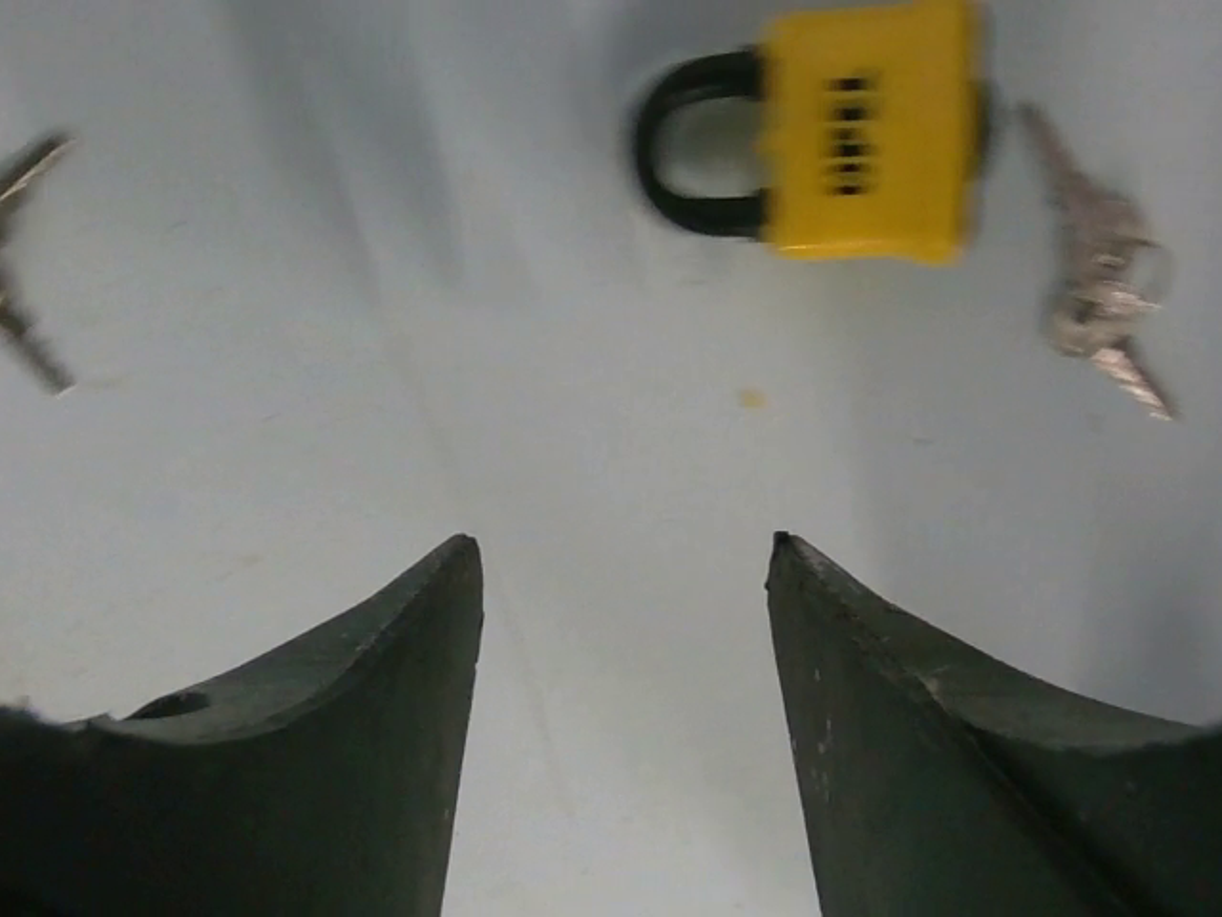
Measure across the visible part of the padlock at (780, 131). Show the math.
Real span: about 6.5 cm
Edges: (632, 131), (988, 131)
Span in pixels = 988 - 632 = 356 px
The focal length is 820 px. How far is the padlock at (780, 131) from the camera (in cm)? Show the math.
Distance = focal length * real span / span in pixels = 820 * 6.5 / 356 = 15.0 cm
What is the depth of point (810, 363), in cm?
18.9
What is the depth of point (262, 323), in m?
0.179
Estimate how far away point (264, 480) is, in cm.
19.1
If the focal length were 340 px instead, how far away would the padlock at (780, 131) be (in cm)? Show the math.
Distance = focal length * real span / span in pixels = 340 * 6.5 / 356 = 6.2 cm
